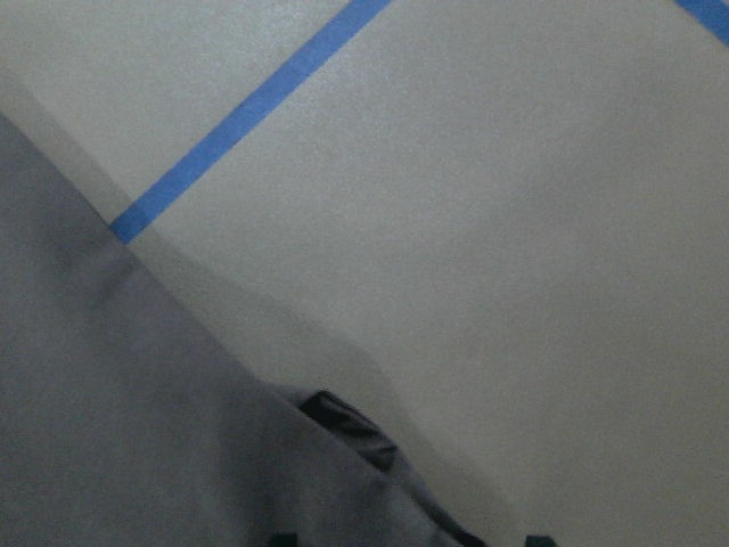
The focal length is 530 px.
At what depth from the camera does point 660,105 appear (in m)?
0.162

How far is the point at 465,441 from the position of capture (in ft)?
0.520

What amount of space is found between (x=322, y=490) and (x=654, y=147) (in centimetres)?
14.4

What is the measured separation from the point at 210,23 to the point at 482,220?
0.120 m

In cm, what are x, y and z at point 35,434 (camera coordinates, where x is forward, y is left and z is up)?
(17.5, 11.0, -5.4)

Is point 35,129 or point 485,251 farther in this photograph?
point 35,129

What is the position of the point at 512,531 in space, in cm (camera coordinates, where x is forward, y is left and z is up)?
(15.3, -4.2, -7.6)

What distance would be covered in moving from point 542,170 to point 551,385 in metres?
0.066

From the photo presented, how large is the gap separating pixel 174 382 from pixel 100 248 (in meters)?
0.053

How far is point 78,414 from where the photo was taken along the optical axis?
17.3 cm

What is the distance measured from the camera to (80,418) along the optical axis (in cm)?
17.3

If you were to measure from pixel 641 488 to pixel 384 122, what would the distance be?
0.135 meters

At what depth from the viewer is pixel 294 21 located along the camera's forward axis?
0.604 ft

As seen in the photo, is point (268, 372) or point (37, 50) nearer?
point (268, 372)

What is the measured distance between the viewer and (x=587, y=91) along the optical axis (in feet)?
0.543

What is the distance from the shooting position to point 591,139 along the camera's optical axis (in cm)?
16.4

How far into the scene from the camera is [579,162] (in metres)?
0.163

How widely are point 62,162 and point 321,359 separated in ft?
0.393

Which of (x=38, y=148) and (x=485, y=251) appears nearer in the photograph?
(x=485, y=251)

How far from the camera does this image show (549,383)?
0.157 meters

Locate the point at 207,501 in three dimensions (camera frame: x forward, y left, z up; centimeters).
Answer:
(16.2, 4.9, -7.1)
